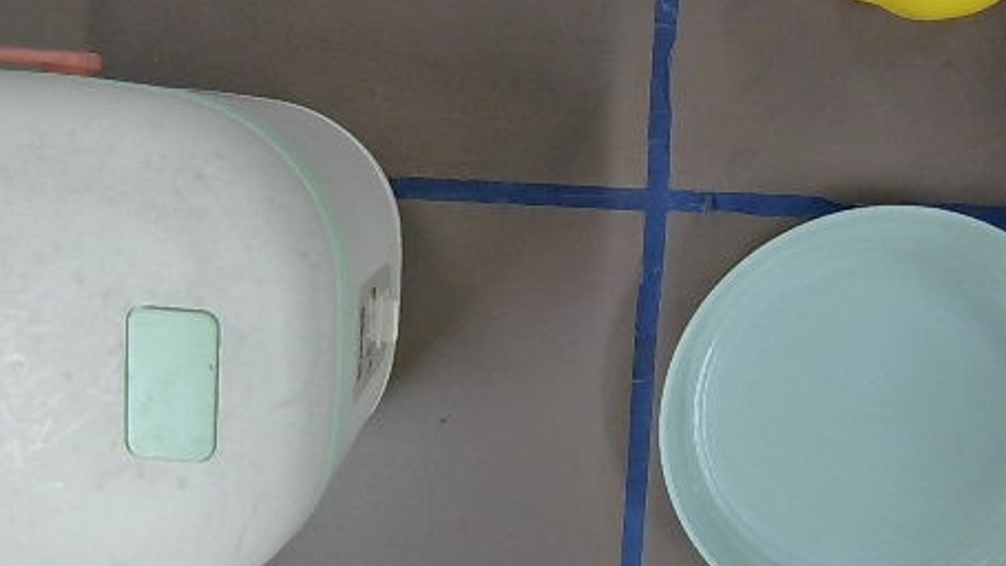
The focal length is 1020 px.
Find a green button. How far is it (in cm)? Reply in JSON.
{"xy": [171, 354], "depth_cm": 29.2}
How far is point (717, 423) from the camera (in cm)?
46.8
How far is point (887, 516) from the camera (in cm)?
48.0
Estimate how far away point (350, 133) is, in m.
0.464
